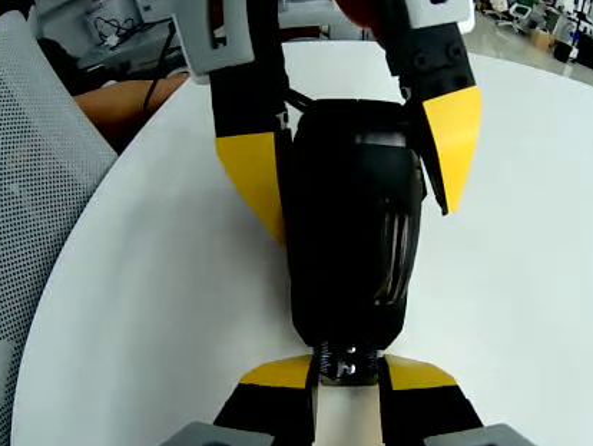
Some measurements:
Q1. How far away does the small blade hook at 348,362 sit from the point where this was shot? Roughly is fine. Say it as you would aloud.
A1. One hundred eight millimetres

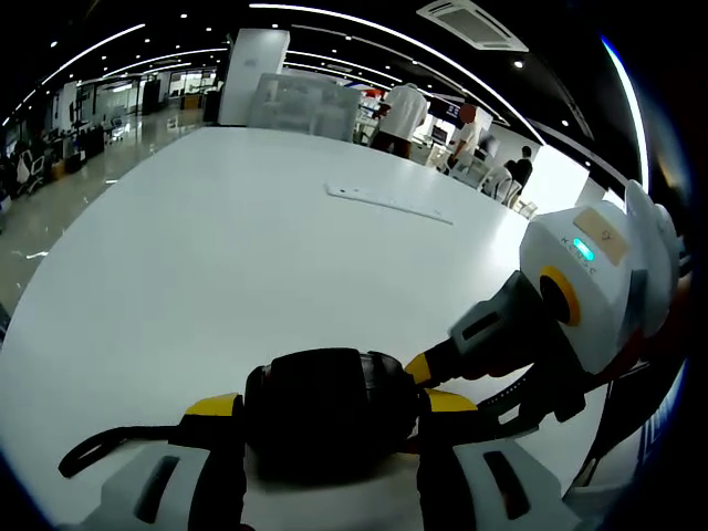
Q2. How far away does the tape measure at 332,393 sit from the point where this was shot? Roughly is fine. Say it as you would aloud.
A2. Seventy-six millimetres

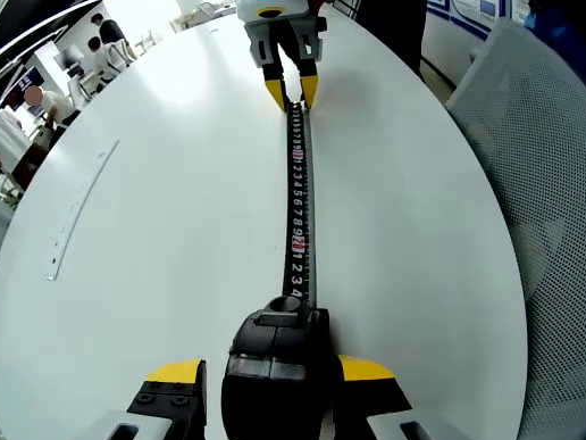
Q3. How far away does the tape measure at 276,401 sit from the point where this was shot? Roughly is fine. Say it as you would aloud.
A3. Seventy-one millimetres

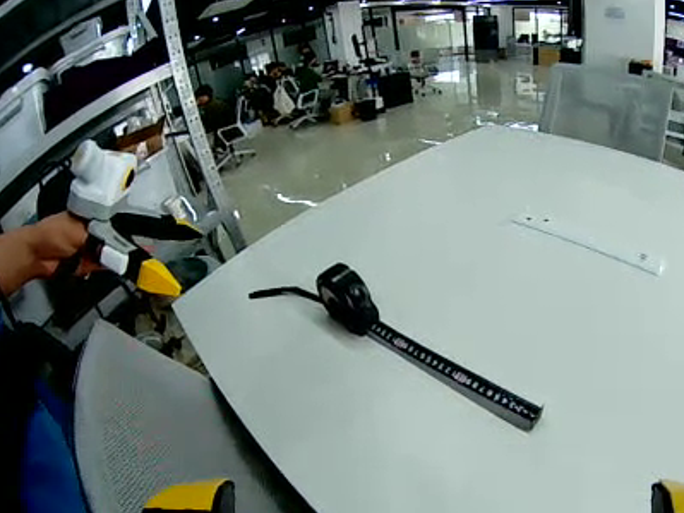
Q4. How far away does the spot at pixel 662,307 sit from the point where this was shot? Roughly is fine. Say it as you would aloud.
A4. Three hundred sixty-six millimetres

